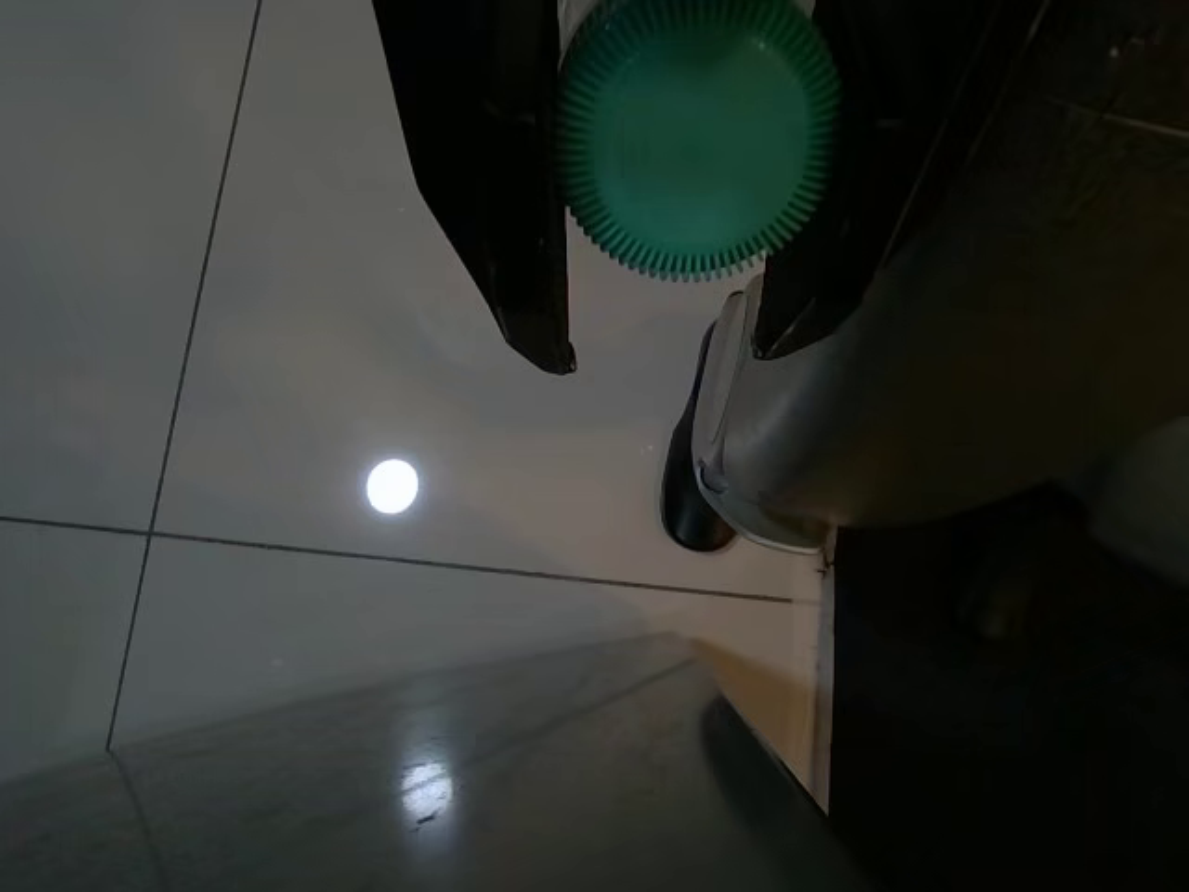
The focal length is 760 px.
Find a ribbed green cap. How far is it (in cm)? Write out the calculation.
Pixel: (697, 138)
Edges: (560, 139), (833, 139)
Size in pixels = 833 - 560 = 273 px
True size ~ 2.8 cm
Distance = focal length * true size / size in pixels = 760 * 2.8 / 273 = 7.8 cm
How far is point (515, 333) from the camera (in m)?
0.10
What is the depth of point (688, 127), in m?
0.08
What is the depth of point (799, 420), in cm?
17.8
